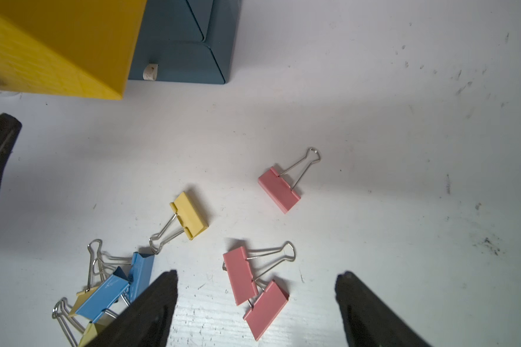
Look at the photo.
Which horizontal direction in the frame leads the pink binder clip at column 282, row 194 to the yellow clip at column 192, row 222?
left
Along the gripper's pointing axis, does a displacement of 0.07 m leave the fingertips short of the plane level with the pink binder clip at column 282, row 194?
yes
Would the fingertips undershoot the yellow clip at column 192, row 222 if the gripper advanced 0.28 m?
no
